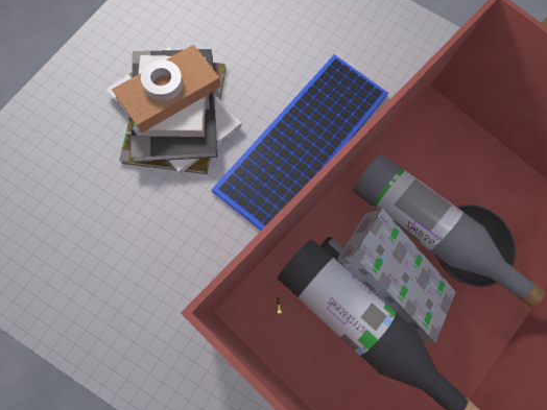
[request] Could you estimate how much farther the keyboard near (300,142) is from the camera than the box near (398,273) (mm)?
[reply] around 149 mm
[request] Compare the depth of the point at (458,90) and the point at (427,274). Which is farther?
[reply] the point at (458,90)
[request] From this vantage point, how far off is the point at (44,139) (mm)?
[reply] around 670 mm
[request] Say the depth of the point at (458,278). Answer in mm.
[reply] around 613 mm
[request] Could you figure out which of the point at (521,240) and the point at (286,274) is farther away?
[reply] the point at (521,240)
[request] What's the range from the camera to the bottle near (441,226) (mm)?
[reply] around 542 mm
